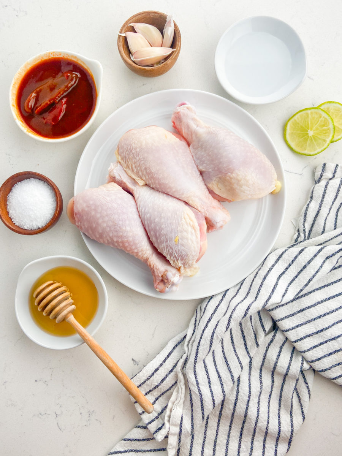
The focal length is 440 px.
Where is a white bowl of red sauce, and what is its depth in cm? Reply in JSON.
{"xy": [56, 95], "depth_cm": 43.7}
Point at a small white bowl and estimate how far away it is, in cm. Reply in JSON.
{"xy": [260, 60], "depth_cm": 46.8}
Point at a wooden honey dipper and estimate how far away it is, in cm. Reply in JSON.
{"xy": [63, 310], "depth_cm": 43.7}
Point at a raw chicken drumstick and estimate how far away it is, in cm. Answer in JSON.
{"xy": [119, 228], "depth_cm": 41.0}
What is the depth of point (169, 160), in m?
0.412
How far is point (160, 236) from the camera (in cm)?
40.9
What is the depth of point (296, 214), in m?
0.483
